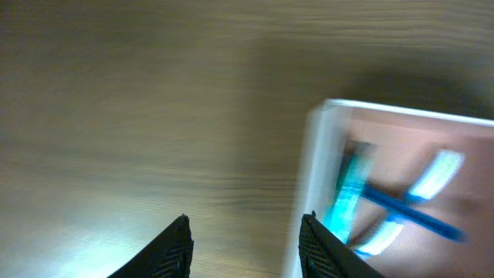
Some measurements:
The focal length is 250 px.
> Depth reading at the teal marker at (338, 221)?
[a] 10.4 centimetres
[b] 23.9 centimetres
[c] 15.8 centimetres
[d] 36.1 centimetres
[b] 23.9 centimetres
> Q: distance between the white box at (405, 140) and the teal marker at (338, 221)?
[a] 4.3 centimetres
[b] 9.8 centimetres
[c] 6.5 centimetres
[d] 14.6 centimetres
[b] 9.8 centimetres
